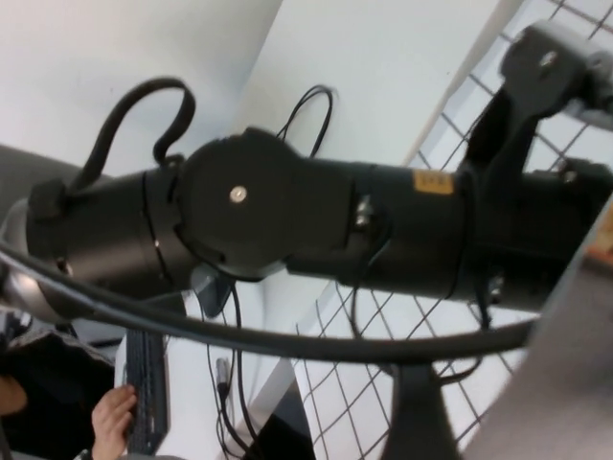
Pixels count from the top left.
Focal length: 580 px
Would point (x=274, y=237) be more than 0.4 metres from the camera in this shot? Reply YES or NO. NO
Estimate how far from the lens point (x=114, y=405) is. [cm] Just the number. 113.2
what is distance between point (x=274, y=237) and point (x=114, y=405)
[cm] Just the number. 101.6
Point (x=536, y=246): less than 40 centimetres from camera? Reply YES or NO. YES
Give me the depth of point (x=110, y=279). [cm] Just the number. 24.6
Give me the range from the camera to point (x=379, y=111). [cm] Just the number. 64.4
